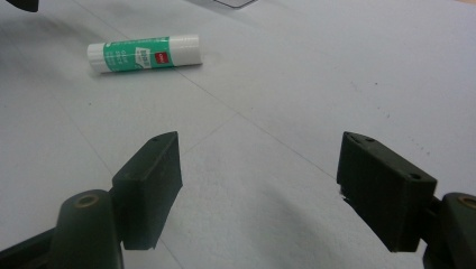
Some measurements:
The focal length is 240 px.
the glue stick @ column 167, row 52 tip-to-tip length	9.4 centimeters
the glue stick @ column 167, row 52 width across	2.4 centimeters
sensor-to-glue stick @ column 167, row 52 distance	20.5 centimeters
